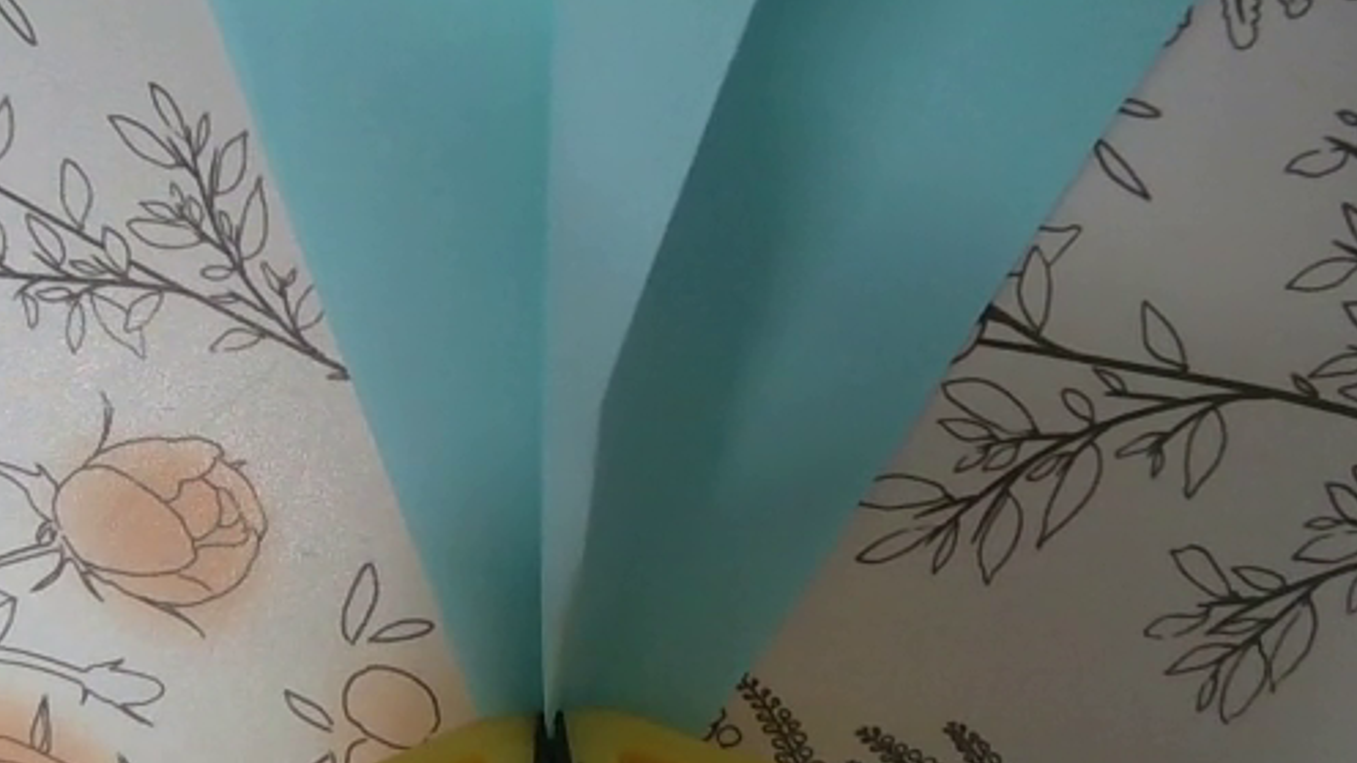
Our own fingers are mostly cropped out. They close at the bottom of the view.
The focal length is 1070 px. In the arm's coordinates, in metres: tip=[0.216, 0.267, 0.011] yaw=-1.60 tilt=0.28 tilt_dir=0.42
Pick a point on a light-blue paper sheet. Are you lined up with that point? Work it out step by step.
Light-blue paper sheet: pixel (685, 39)
Going straight down, the gripper lands at: (553, 755)
Gap right in the image ~ 0.011 m
Gap up in the image ~ 0.061 m
Image right, in the arm's axes = (cos(yaw), sin(yaw)) = (cos(-1.60), sin(-1.60)) = (-0.029, -1.000)
Image up, in the arm's axes = (-sin(yaw), cos(yaw)) = (1.000, -0.029)
Move = gap right * image right + gap up * image up = 0.011 * (-0.029, -1.000) + 0.061 * (1.000, -0.029) = (0.061, -0.013) m
Goal = tip + move = (0.216, 0.267) + (0.061, -0.013) = (0.277, 0.254) m
Length of the move = sqrt(0.061**2 + (-0.013)**2) = 0.062 m
Lined up (within 0.02 m)? 0.062 >= 0.02, so no
